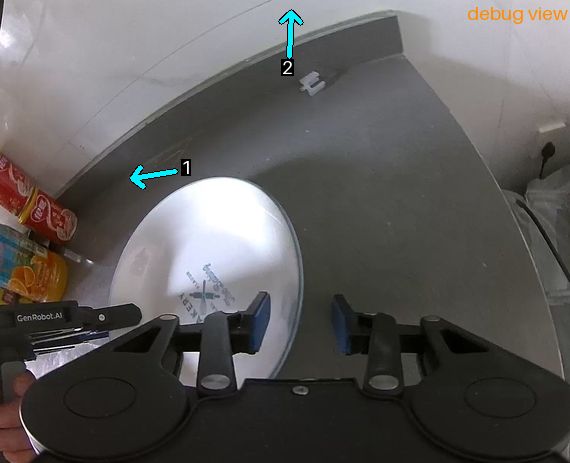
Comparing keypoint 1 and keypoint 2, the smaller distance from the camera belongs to keypoint 2.
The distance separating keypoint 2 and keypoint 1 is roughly 0.290 m.
